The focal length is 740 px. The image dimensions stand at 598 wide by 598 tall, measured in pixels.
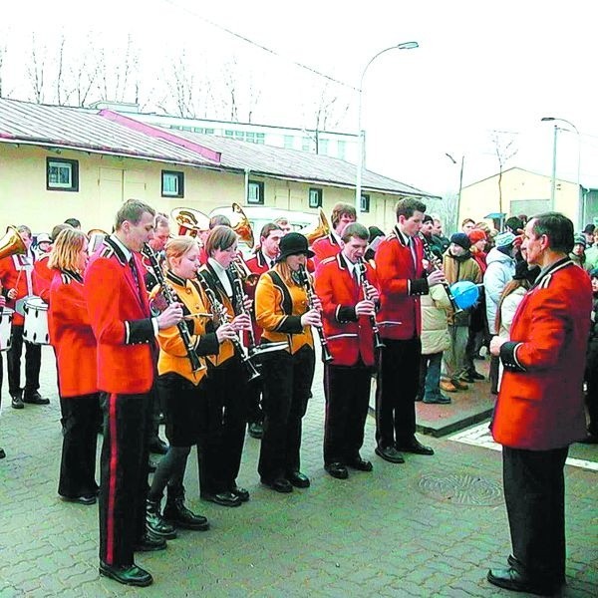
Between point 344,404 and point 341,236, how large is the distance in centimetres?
152

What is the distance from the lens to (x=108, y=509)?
13.8 ft

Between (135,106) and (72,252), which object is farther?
(135,106)

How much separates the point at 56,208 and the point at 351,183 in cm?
1307

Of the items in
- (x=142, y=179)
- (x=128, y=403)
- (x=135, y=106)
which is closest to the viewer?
(x=128, y=403)

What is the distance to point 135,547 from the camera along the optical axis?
15.3 feet

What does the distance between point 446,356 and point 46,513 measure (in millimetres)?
5404

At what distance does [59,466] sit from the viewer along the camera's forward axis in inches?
253

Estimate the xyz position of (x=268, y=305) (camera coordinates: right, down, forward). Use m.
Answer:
(-0.23, 0.05, 5.65)

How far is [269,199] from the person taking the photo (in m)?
26.7

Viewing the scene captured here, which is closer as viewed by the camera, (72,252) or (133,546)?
(133,546)

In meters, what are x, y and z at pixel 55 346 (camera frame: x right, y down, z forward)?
(-1.87, 0.36, 5.72)

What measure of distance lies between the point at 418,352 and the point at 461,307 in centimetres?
211

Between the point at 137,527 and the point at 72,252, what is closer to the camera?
the point at 137,527

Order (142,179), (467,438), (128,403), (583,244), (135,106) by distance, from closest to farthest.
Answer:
(128,403) → (467,438) → (583,244) → (142,179) → (135,106)

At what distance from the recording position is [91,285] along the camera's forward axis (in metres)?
4.14

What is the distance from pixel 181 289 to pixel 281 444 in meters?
1.61

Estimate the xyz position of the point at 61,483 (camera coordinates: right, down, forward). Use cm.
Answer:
(-179, 139, 561)

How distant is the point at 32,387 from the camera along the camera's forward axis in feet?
28.1

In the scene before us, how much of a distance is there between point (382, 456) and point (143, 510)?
8.80 feet

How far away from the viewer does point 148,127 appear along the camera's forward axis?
27.4 m

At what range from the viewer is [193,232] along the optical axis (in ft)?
28.8

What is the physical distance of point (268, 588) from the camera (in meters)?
4.25
